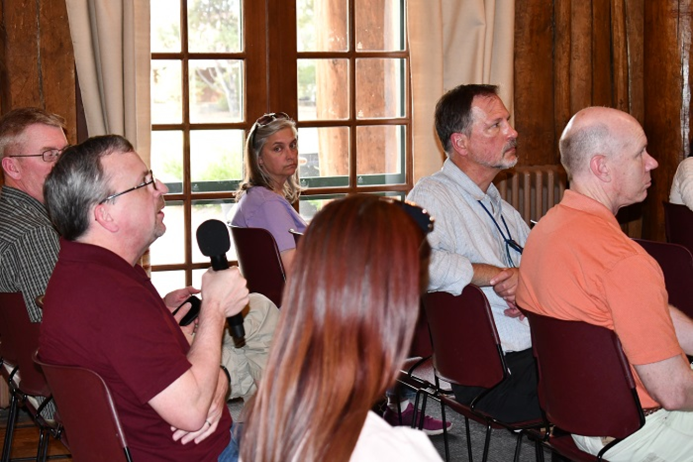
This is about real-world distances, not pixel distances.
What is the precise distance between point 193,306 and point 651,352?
1.47 metres

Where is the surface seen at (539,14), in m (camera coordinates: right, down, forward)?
(1.28, -1.44, 5.86)

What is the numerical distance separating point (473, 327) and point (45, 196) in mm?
1414

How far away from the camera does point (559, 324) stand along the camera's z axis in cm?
246

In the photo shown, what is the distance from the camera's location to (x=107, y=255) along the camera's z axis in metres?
2.27

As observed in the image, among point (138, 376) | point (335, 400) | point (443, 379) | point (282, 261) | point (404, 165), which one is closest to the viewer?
point (335, 400)

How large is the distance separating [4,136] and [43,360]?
1.75 metres

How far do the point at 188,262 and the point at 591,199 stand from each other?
120 inches

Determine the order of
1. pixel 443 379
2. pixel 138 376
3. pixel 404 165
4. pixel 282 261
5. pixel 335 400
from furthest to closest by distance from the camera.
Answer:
pixel 404 165 → pixel 282 261 → pixel 443 379 → pixel 138 376 → pixel 335 400

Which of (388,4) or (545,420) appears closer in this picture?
(545,420)

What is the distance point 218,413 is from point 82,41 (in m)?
3.07

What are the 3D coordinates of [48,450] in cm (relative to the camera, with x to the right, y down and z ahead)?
(-144, 106, 425)

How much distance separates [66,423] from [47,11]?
321 cm

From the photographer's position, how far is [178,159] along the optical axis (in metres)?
5.23

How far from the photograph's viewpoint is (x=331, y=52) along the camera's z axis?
5492mm

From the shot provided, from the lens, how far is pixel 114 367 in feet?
6.77

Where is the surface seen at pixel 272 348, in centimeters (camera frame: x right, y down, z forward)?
(-11, 18, 135)

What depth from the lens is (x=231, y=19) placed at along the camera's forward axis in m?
5.30

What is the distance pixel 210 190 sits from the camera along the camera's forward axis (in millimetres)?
5332

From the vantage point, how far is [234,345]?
121 inches

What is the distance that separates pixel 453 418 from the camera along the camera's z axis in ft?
15.1

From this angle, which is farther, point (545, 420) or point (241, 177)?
point (241, 177)

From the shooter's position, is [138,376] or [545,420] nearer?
[138,376]
